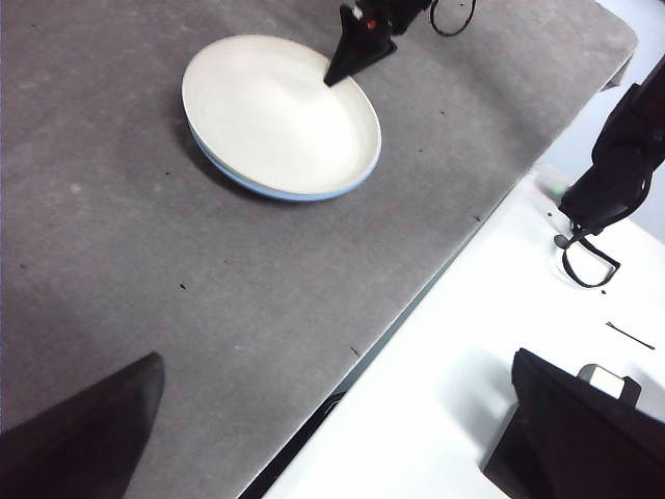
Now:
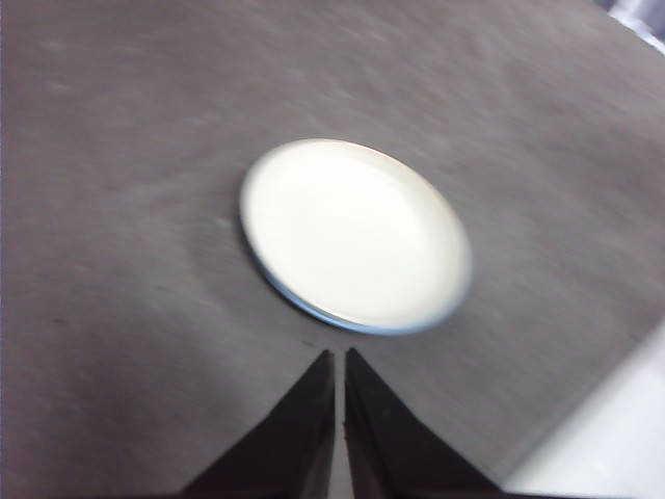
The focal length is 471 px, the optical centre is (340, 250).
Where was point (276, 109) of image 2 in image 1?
[110, 55]
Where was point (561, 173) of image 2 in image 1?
[409, 77]
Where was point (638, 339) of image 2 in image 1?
[482, 219]
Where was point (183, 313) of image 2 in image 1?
[53, 285]
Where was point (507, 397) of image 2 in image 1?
[374, 292]
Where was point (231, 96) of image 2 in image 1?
[56, 49]
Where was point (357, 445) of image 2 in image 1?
on the gripper
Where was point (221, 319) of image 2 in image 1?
[94, 283]
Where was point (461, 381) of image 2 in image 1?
[333, 287]
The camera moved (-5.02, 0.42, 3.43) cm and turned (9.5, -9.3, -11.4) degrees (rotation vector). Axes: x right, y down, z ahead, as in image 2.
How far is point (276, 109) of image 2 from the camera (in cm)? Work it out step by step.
Match in image 1: (110, 55)
Lens distortion: small
Corrected for the turn = (110, 55) rotated by (-9.5, 9.3, 11.4) degrees = (238, 120)
Disparity in x = 238 − 276 = -38 px
Pixels from centre = 238 − 340 = -102 px
Depth = (focal length × move right − pixels from centre × move ahead) / disparity = (471 × (-5.02) − (-102) × 3.43) / (-38) = (-2364.42 − (-349.86)) / (-38) = -2014.56 / (-38) = 53.0 cm
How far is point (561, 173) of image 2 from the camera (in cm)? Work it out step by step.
Match in image 1: (409, 77)
Lens distortion: small
Corrected for the turn = (409, 77) rotated by (-9.5, 9.3, 11.4) degrees = (510, 180)
Disparity in x = 510 − 561 = -51 px
Pixels from centre = 510 − 340 = 170 px
Depth = (focal length × move right − pixels from centre × move ahead) / disparity = (471 × (-5.02) − 170 × 3.43) / (-51) = (-2364.42 − 583.1) / (-51) = -2947.52 / (-51) = 57.8 cm
